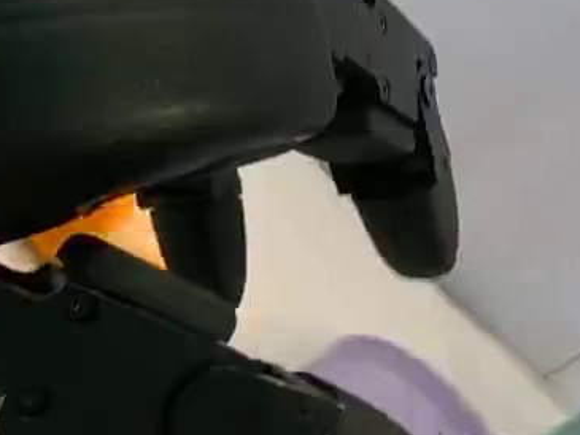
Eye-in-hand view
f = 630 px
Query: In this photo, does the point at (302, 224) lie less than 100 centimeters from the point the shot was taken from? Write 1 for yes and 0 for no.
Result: 1
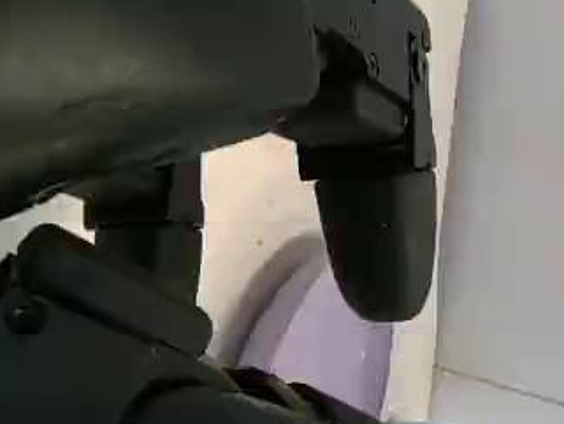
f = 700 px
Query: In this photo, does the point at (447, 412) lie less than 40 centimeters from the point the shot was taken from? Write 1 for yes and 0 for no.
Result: 0
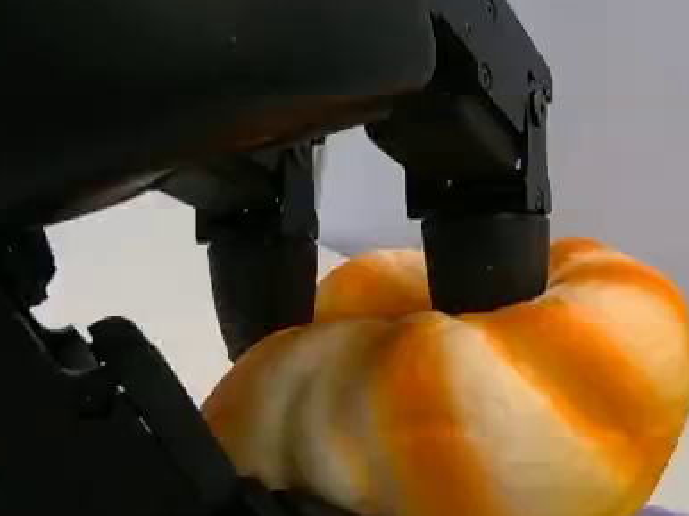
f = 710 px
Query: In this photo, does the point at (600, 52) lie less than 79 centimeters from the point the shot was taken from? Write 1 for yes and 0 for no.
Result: 1
